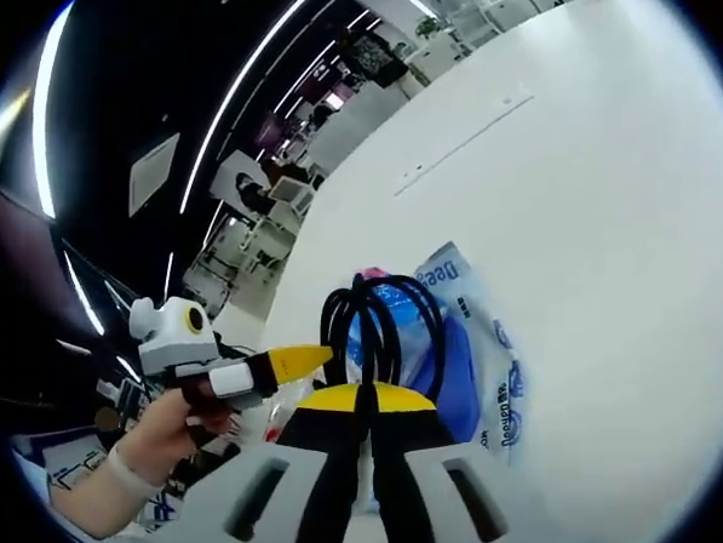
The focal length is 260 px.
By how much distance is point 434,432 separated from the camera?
0.069m

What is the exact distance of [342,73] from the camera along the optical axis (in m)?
2.438

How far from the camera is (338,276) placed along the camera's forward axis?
0.422 m

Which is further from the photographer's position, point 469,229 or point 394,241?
point 394,241

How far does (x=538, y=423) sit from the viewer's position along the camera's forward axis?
104 millimetres

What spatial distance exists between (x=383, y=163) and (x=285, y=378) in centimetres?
53.2

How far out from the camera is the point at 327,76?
248.2 centimetres

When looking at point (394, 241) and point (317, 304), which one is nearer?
point (394, 241)

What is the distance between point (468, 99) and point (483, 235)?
0.382 m

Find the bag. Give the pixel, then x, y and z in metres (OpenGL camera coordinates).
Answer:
[478, 365], at (0.081, -0.065, -0.155)

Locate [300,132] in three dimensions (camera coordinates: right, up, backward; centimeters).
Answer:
(-86.9, 197.9, -318.8)

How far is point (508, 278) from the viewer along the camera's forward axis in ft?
0.584

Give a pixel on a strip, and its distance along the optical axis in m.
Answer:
(462, 139), 0.342 m

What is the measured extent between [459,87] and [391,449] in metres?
0.693

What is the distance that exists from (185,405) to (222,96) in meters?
4.500

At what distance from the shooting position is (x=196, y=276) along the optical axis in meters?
4.779

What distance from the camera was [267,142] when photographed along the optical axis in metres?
3.105

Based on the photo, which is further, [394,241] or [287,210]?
[287,210]

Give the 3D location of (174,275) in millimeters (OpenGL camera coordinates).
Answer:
(-4197, -95, -4625)
